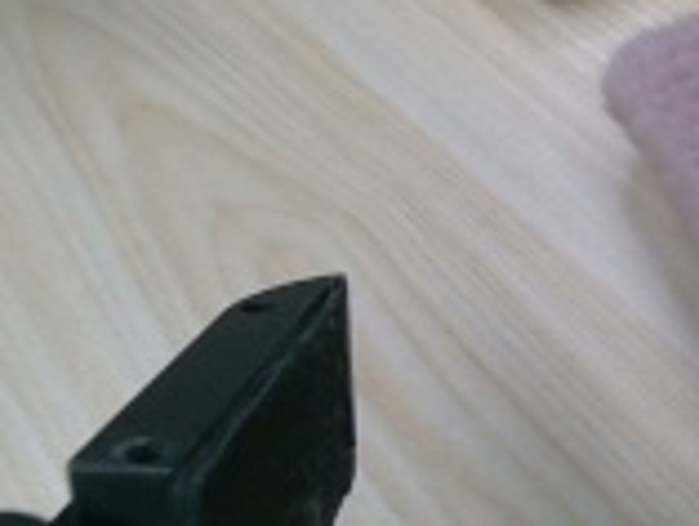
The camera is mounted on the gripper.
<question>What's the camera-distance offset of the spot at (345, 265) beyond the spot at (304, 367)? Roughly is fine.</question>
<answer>8 cm</answer>
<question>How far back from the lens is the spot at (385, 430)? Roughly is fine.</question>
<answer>15 cm</answer>
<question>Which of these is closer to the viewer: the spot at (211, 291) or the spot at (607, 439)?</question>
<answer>the spot at (607, 439)</answer>
